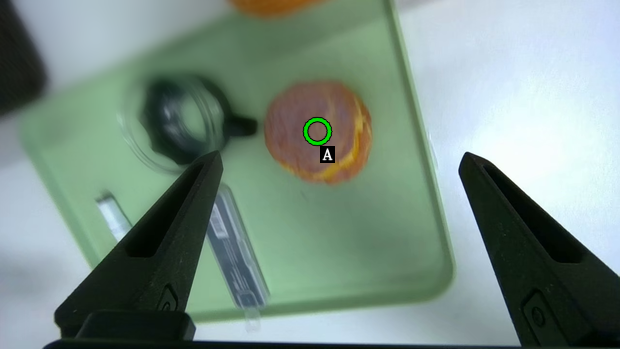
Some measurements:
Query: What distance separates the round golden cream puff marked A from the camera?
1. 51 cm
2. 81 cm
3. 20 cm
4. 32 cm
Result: 3
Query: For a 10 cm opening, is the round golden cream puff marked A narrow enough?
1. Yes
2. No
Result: 1
